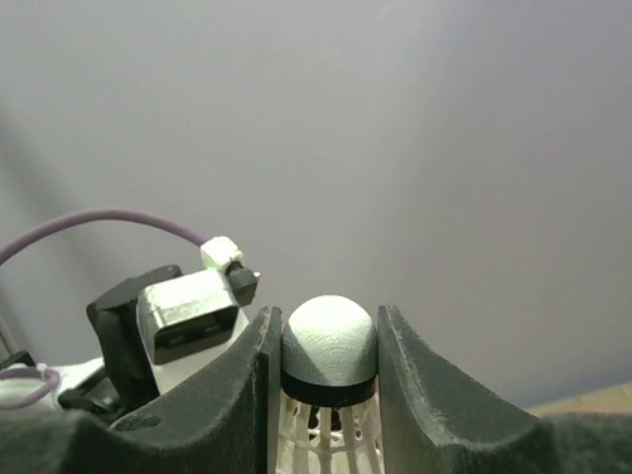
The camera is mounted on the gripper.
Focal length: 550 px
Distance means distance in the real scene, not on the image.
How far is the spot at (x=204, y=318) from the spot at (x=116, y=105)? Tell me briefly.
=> Around 45.8 centimetres, point to point.
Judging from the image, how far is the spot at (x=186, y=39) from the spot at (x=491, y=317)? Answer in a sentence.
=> I'd say 53.5 centimetres.
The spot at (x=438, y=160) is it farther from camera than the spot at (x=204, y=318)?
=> yes
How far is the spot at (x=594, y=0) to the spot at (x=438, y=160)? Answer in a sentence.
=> The distance is about 25.3 centimetres.
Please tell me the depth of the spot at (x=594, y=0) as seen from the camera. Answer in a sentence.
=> The camera is 63.0 centimetres from the spot at (x=594, y=0).
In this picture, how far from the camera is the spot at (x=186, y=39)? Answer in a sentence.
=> That's 61.3 centimetres.
